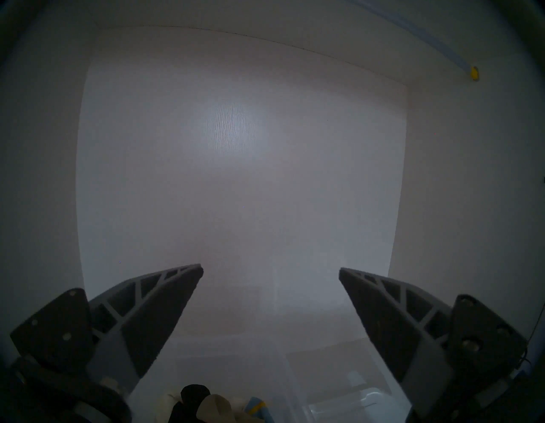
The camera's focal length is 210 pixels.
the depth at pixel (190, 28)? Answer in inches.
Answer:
17.7 in
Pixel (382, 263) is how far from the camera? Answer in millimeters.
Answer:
717 mm
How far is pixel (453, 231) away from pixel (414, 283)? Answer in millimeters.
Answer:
217 mm
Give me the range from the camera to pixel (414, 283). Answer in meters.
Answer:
0.622 m
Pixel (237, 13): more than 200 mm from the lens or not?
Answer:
yep
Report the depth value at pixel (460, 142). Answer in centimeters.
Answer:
48.1 cm
